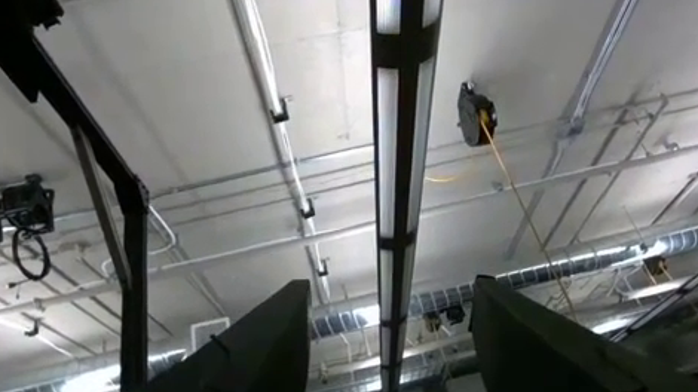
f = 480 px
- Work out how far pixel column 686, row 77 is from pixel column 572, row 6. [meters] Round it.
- The segment joining pixel column 686, row 77 and pixel column 572, row 6 has a length of 1.0 m.
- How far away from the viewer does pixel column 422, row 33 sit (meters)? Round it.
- The camera sees pixel column 422, row 33 at a depth of 1.3 m.
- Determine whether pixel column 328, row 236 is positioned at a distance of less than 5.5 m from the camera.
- yes
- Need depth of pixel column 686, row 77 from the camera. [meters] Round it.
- The image puts pixel column 686, row 77 at a depth of 2.7 m.
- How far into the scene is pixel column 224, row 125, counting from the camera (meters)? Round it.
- As far as I can tell, pixel column 224, row 125 is 2.4 m from the camera.
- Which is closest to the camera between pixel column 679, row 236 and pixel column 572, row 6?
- Checking pixel column 679, row 236 against pixel column 572, row 6, the one with less depth is pixel column 572, row 6.
